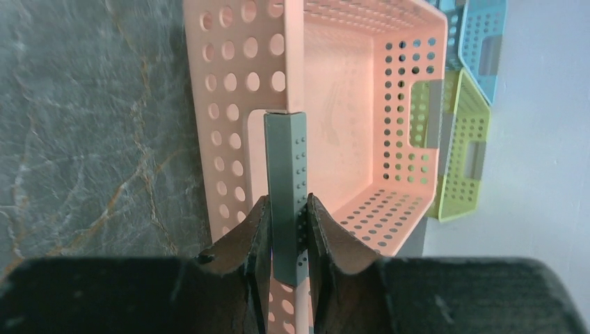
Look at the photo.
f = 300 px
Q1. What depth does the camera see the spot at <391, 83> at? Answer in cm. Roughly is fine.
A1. Around 36 cm

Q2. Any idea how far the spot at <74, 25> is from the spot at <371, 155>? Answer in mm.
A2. Around 334 mm

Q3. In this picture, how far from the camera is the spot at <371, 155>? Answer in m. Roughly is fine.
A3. Around 0.40 m

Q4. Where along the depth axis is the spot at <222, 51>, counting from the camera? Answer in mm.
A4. Around 144 mm

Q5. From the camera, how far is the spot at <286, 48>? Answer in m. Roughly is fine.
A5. Around 0.12 m

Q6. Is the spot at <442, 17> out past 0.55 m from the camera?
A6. No

